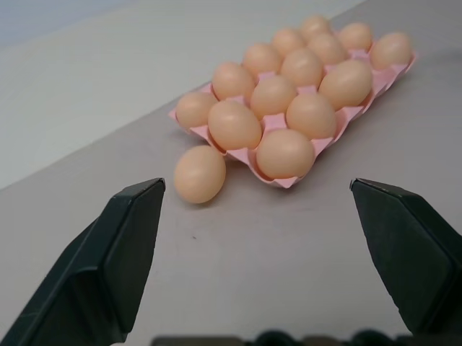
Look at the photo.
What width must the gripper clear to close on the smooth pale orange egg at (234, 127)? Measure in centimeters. Approx. 3.9 centimeters
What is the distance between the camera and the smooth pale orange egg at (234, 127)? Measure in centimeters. Approx. 21.0 centimeters
